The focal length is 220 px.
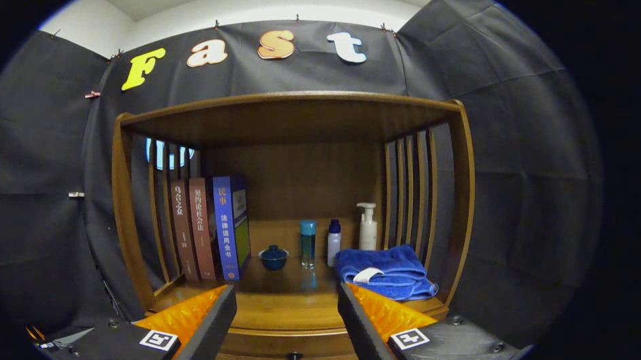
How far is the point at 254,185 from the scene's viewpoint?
0.635 metres

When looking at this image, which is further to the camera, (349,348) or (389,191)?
(389,191)

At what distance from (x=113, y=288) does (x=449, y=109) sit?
5.908ft

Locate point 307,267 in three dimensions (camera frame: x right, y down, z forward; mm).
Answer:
(-30, 273, 561)

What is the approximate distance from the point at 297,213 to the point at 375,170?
0.284 metres

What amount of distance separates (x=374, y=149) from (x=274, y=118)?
0.387m

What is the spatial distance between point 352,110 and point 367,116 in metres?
0.050

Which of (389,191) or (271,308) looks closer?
(271,308)

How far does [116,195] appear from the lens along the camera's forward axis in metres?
0.258

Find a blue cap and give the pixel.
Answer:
[334, 225]

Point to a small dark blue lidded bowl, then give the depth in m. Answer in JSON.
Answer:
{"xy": [273, 257], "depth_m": 0.537}

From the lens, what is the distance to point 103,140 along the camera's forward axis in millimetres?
790

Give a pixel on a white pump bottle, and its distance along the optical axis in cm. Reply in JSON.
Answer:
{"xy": [368, 228], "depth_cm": 57.6}

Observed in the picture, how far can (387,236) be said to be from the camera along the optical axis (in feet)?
2.069

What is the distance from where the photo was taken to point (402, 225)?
56.4 cm

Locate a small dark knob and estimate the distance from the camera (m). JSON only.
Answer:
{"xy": [293, 357], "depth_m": 0.256}

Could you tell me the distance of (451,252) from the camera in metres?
0.334

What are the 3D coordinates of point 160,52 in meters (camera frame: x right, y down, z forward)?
(-0.939, -0.973, 0.877)

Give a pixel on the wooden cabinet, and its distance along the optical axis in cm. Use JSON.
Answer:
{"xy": [289, 228], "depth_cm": 64.7}

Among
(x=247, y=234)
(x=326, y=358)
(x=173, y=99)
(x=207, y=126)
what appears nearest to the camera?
(x=326, y=358)

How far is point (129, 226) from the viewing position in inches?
10.96

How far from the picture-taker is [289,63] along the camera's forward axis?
100.1 centimetres

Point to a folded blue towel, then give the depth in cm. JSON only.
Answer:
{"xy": [388, 273], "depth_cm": 40.0}
